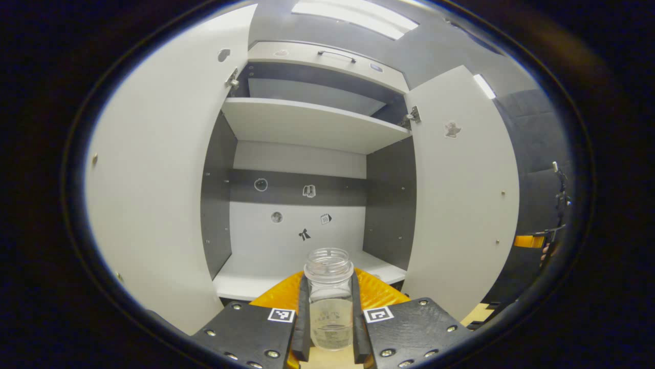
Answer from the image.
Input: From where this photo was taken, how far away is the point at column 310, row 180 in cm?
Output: 57.6 centimeters.
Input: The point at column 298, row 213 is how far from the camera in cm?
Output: 55.4 centimeters.
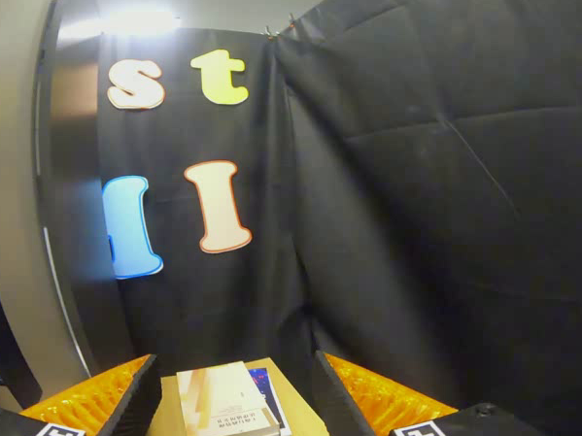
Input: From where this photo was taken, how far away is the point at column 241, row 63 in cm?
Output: 102.9 centimeters.
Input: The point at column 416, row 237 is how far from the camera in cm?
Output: 68.4 centimeters.
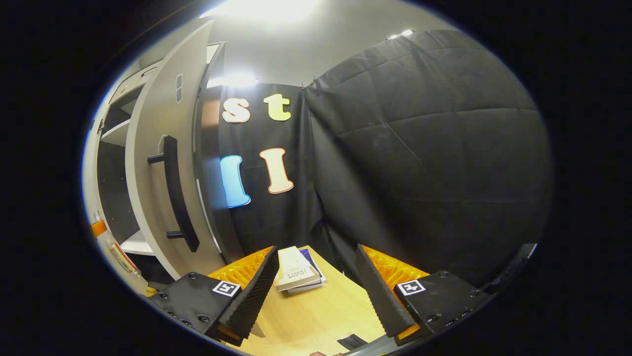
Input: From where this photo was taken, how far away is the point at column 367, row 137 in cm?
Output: 70.6 centimeters.
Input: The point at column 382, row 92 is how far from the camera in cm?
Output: 57.6 centimeters.
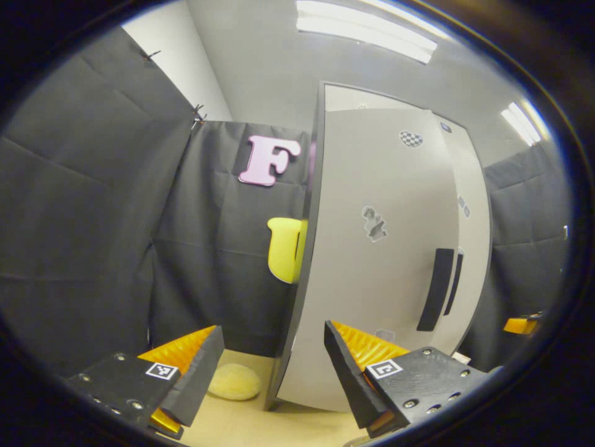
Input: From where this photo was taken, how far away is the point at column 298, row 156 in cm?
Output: 105.4 centimeters.
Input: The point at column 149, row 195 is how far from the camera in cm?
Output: 70.0 centimeters.
